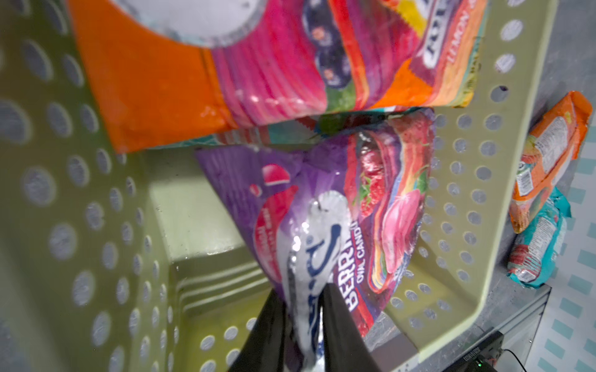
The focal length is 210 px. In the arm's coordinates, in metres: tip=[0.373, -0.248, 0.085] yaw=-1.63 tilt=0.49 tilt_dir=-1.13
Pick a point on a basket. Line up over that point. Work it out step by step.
Basket: at (123, 295)
Spot straight below the gripper: (301, 297)
Gap right in the image ≈ -0.064 m
Gap up in the image ≈ 0.018 m
Image right, in the arm's axes = (cos(yaw), sin(yaw)) = (cos(-1.63), sin(-1.63)) = (-0.059, -0.998)
Image up, in the arm's axes = (-sin(yaw), cos(yaw)) = (0.998, -0.059)
Move = gap right × image right + gap up × image up = -0.064 × (-0.059, -0.998) + 0.018 × (0.998, -0.059) = (0.022, 0.063) m
Target = tip + move = (0.373, -0.248) + (0.022, 0.063) = (0.395, -0.185) m
Distance to move = √(0.022² + 0.063²) = 0.067 m
Lined up already (within 0.02 m)? 0.067 ≥ 0.02, so no
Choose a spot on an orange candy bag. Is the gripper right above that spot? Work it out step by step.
Orange candy bag: at (535, 166)
Spot straight below the gripper: (301, 297)
Gap right in the image ≈ 0.356 m
Gap up in the image ≈ 0.021 m
Image right, in the arm's axes = (cos(yaw), sin(yaw)) = (cos(-1.63), sin(-1.63)) = (-0.059, -0.998)
Image up, in the arm's axes = (-sin(yaw), cos(yaw)) = (0.998, -0.059)
Move = gap right × image right + gap up × image up = 0.356 × (-0.059, -0.998) + 0.021 × (0.998, -0.059) = (0.000, -0.357) m
Target = tip + move = (0.373, -0.248) + (0.000, -0.357) = (0.373, -0.605) m
Distance to move = √(0.000² + (-0.357)²) = 0.357 m
Lined up (within 0.02 m)? 0.357 ≥ 0.02, so no
